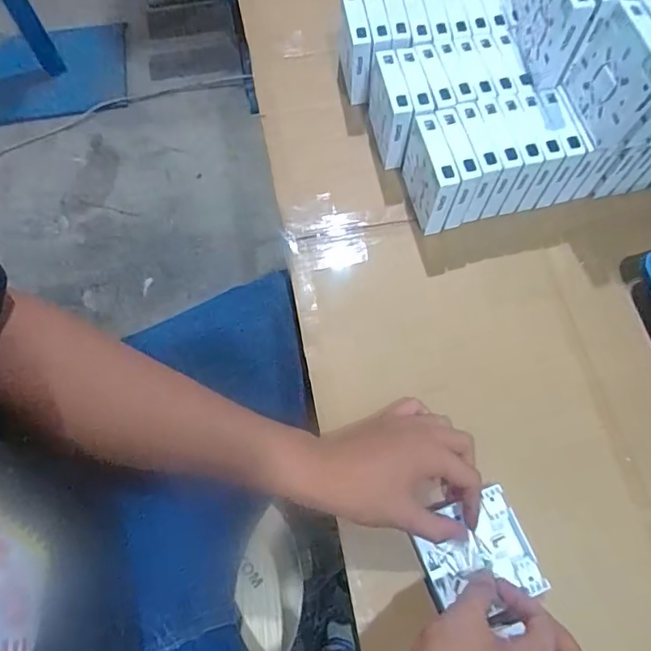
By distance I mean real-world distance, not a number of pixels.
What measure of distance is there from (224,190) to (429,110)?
102.2cm

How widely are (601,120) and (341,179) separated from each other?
26.2cm

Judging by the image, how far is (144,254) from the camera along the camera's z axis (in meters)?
1.393

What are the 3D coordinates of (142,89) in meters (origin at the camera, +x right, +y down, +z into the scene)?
(-0.583, -0.753, 1.611)

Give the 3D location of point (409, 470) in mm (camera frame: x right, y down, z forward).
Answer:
(65, 111, 387)

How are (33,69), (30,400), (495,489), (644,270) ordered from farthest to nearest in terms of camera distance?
1. (33,69)
2. (644,270)
3. (495,489)
4. (30,400)

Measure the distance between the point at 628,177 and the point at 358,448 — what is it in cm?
40.5

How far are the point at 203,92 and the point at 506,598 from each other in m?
1.648

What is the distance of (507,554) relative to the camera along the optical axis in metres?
0.417

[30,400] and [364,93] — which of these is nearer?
[30,400]

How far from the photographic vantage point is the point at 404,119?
1.675ft

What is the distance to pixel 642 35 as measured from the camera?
419mm

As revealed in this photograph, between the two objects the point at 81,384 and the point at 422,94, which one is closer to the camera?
the point at 81,384

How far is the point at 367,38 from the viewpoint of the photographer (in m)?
0.540

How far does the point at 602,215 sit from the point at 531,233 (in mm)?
82

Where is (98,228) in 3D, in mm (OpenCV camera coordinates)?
(-646, -274, 1435)

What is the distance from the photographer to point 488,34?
0.540 metres

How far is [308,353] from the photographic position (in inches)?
20.71

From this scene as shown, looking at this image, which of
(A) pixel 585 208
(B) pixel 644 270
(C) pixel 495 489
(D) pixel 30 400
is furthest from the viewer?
(A) pixel 585 208

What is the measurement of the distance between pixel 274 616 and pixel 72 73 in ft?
5.657

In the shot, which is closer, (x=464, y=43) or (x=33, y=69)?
(x=464, y=43)

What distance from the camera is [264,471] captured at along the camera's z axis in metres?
0.379

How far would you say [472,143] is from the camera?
0.486 meters
